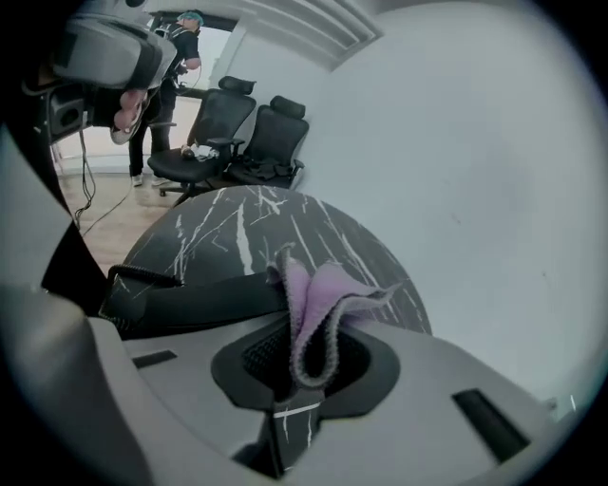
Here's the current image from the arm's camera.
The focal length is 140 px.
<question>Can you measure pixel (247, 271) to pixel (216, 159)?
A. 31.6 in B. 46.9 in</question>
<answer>B</answer>
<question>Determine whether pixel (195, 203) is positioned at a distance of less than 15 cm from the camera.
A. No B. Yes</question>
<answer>A</answer>
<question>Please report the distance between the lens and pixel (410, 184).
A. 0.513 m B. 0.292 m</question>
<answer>A</answer>
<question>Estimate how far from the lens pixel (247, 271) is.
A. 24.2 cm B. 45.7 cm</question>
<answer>A</answer>
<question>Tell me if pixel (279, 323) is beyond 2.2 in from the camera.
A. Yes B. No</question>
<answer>A</answer>
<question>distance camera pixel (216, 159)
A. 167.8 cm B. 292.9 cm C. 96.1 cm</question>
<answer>C</answer>
